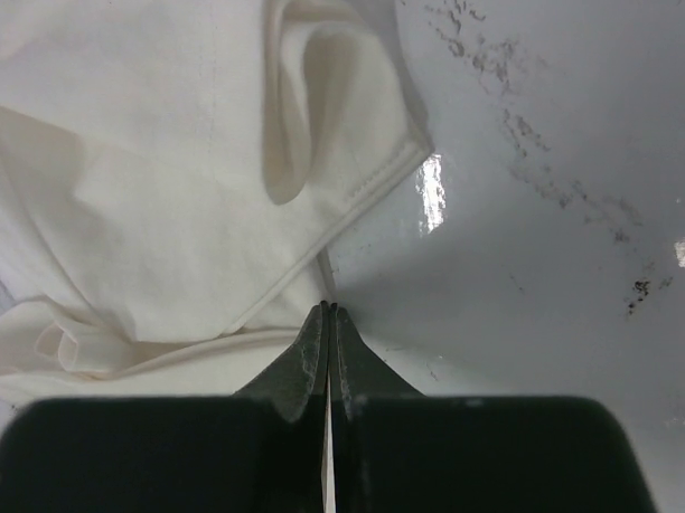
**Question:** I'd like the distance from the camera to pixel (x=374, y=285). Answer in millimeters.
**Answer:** About 140 millimeters.

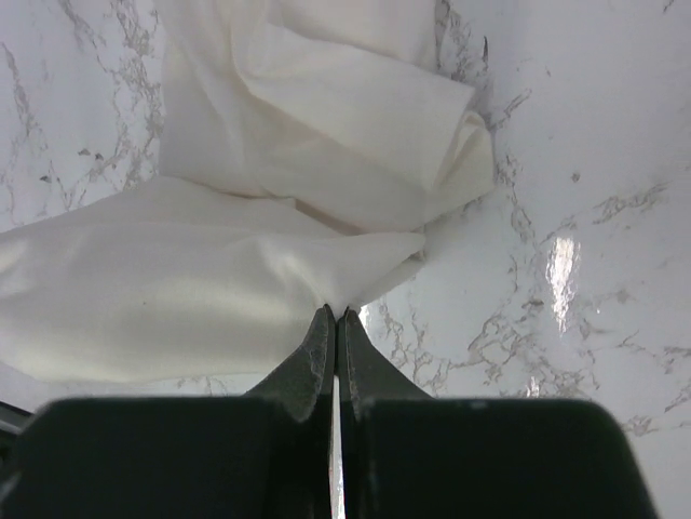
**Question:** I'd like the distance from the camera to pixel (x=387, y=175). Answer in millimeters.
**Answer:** About 277 millimeters.

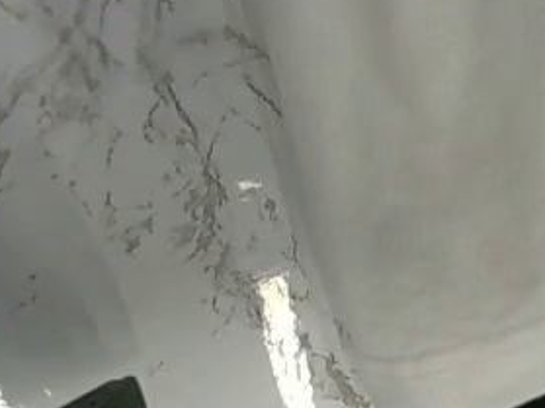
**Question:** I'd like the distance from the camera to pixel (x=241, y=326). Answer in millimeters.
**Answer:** About 169 millimeters.

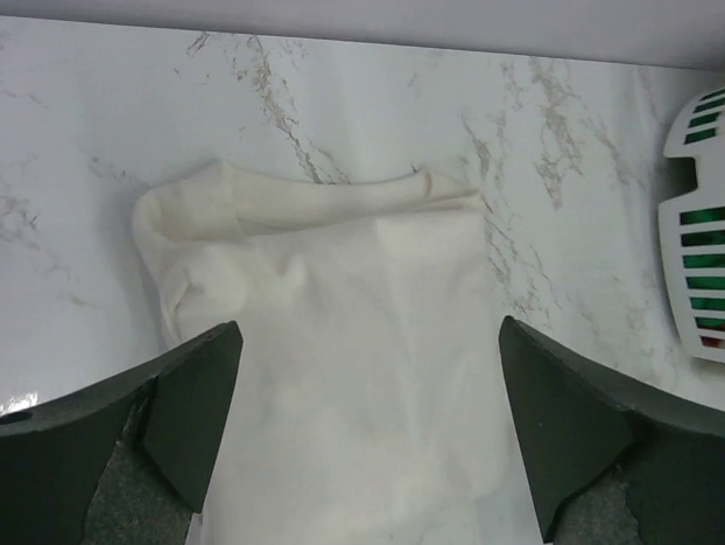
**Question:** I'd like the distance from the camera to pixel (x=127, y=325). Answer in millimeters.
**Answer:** About 246 millimeters.

